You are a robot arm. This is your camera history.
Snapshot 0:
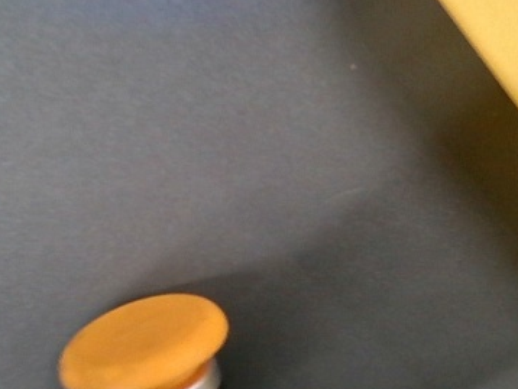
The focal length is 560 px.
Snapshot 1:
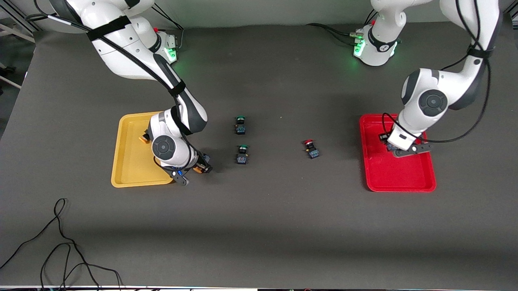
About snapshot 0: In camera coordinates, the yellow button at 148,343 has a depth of 111 mm.
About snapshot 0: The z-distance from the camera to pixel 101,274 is 134 mm.
